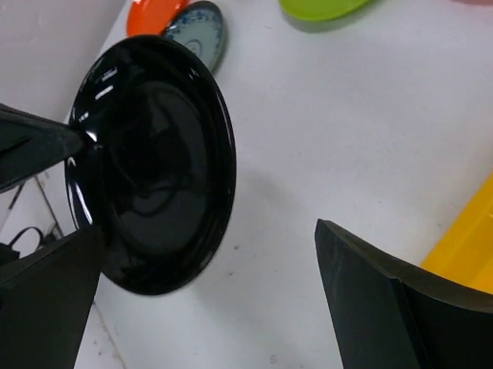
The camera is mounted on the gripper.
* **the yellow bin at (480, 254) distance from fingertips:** 0.176 meters
